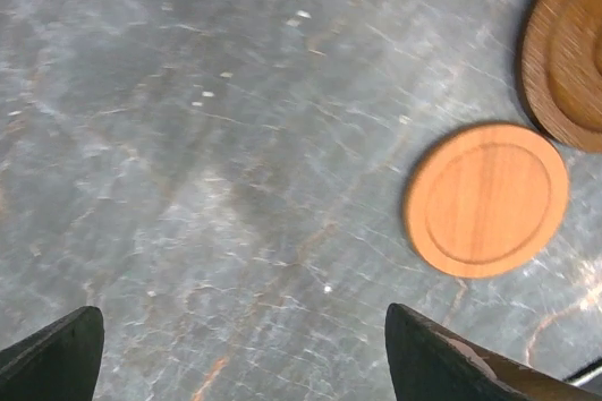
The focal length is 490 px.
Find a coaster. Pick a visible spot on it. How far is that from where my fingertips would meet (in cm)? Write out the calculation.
Where the fingertips would meet: at (241, 314), depth ≈ 14.9 cm
Coaster: at (485, 203), depth ≈ 27.0 cm
Forward = object depth - fingertip depth = 27.0 - 14.9 = 12.1 cm
Right of the fingertips ≈ 13.4 cm
Down from the fingertips ≈ -4.6 cm
Distance = √(forward² + right² + down²) = √(12.1² + 13.4² + (-4.6)²) = 18.6 cm
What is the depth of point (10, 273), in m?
0.29
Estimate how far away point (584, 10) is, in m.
0.23
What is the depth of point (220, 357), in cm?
31.7
